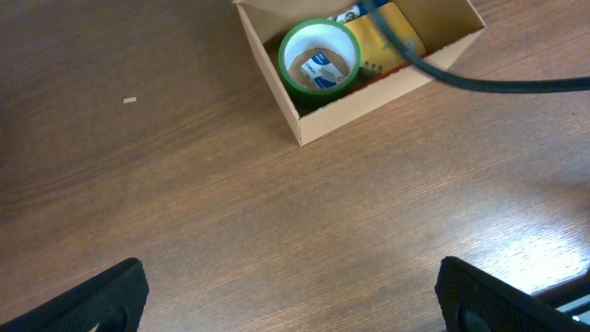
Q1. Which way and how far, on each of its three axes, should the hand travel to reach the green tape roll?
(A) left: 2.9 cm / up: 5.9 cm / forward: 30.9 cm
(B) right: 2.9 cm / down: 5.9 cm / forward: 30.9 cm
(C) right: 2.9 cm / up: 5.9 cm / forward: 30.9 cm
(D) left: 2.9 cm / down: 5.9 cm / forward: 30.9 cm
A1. (C)

